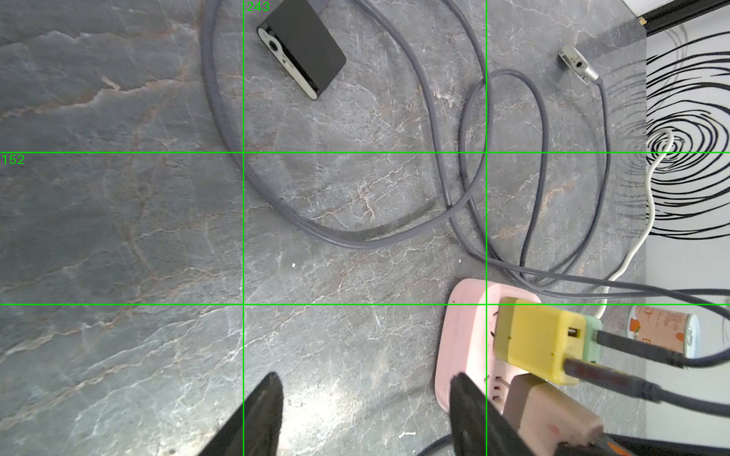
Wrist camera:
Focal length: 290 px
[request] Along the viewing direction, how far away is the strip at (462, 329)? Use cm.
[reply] 20.9
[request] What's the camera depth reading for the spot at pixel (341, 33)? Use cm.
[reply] 17.2
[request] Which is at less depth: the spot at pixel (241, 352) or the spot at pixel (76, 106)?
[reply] spot at pixel (76, 106)
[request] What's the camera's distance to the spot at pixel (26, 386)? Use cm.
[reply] 10.7
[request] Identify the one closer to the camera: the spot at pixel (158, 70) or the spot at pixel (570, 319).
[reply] spot at pixel (158, 70)
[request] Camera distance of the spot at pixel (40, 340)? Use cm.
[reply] 10.8
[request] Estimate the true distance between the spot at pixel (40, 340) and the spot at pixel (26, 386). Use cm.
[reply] 1.5
